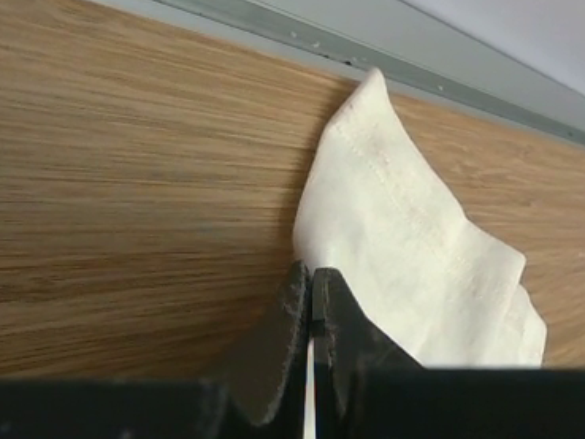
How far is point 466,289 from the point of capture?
21.3 cm

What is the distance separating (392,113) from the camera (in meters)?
0.178

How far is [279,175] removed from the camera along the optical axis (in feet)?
0.508

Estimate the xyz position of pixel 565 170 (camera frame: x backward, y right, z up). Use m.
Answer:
(-0.306, 0.138, 0.025)

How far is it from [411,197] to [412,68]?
66mm

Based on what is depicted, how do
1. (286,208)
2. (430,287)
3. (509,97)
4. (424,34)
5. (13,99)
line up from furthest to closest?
(509,97)
(424,34)
(430,287)
(286,208)
(13,99)

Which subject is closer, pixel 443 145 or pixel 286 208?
pixel 286 208

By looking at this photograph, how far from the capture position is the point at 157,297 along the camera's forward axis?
130 mm

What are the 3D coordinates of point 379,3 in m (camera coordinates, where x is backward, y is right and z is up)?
(-0.212, 0.030, 0.075)

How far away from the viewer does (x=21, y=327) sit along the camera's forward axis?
10.9cm

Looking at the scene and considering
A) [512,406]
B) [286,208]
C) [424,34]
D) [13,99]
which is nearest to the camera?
[512,406]

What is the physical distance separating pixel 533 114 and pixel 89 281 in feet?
0.876

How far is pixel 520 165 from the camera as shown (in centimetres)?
26.5

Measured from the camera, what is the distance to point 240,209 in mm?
146

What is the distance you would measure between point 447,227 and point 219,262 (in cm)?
9.2

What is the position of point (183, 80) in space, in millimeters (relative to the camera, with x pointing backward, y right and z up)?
(-133, -23, 30)

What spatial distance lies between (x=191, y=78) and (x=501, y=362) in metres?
0.163

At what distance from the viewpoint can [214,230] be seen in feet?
0.460

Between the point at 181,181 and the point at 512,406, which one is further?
the point at 181,181

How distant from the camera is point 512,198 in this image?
0.849ft

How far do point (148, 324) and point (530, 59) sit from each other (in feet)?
0.800

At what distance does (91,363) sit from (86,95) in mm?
50

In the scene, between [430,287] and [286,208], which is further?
[430,287]
